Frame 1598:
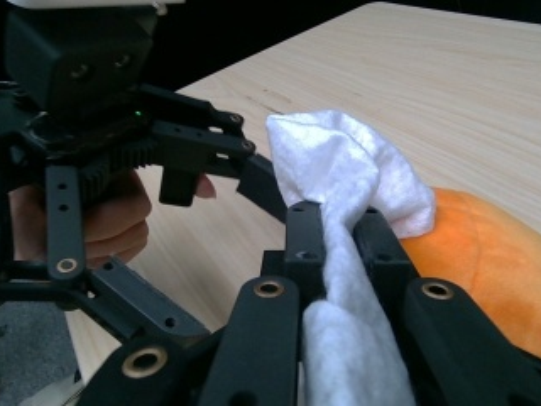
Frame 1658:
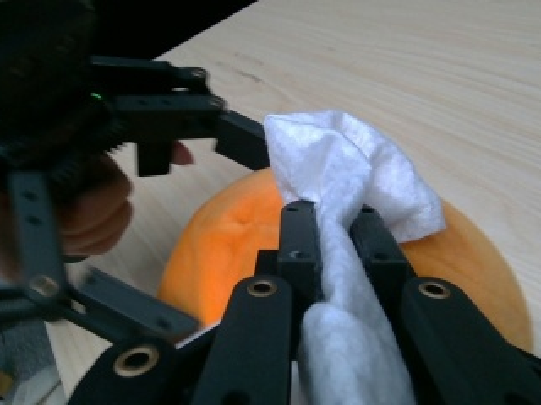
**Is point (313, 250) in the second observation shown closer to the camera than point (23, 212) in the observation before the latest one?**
yes

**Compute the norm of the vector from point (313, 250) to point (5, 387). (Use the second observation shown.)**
129.0 cm

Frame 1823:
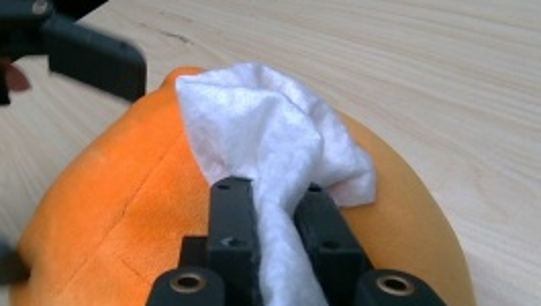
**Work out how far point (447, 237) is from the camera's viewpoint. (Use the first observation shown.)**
11.3 cm

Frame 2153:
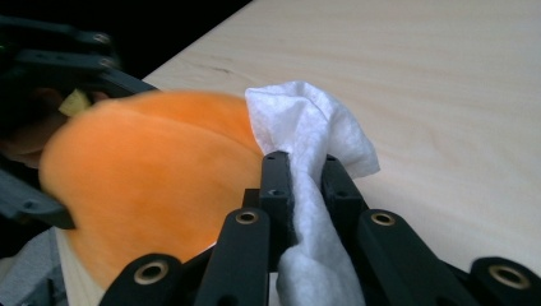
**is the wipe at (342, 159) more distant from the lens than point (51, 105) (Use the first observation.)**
no

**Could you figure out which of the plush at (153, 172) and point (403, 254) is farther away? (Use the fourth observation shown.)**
the plush at (153, 172)

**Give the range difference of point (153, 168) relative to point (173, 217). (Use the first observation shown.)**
6.7 cm

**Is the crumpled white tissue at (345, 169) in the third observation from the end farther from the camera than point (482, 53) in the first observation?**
no

